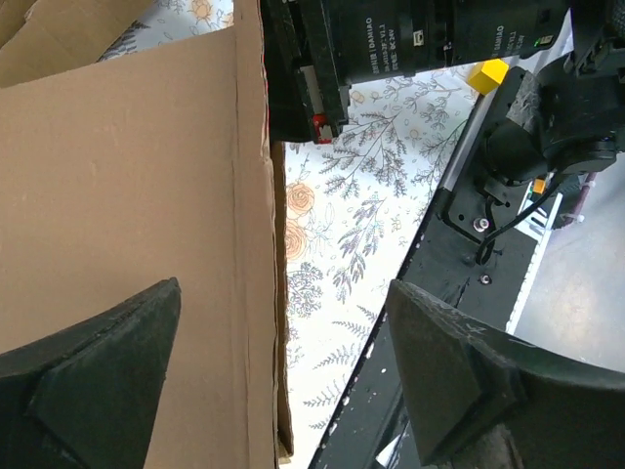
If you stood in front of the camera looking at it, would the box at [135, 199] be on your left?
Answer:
no
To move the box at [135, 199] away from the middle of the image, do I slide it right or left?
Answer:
left
